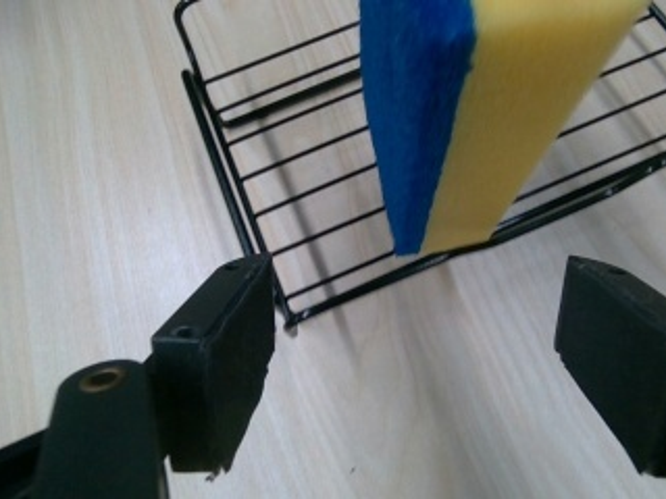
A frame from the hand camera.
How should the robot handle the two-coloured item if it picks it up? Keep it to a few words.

Grip gently, without crushing it

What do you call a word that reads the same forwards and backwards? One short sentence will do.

A word that reads the same both ways is called a palindrome.

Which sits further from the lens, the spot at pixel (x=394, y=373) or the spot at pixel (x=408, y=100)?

The spot at pixel (x=394, y=373)

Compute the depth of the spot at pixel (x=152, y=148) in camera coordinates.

9.4 inches

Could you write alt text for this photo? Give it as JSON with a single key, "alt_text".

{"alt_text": "A blue and yellow block on a black wire rack, with dark gripper fingers in the foreground"}

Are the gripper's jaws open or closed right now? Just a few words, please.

Open, jaws apart

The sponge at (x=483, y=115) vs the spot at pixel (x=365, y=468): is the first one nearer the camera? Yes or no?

Yes

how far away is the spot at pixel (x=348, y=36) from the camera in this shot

9.6 inches

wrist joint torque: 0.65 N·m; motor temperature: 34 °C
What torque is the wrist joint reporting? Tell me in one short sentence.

The wrist joint is reporting a torque of 0.65 N·m.

